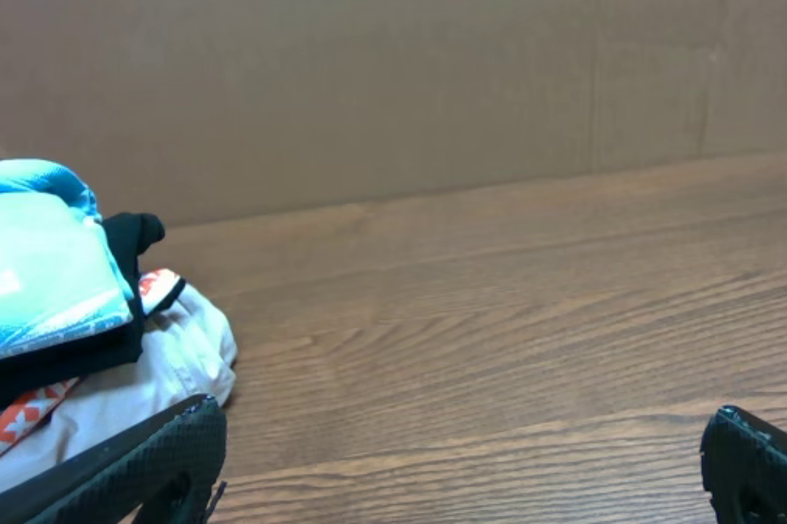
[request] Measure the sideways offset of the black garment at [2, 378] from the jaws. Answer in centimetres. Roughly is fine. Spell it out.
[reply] twenty-two centimetres to the left
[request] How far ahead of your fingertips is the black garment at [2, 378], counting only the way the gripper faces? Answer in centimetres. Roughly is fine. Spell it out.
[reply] eleven centimetres
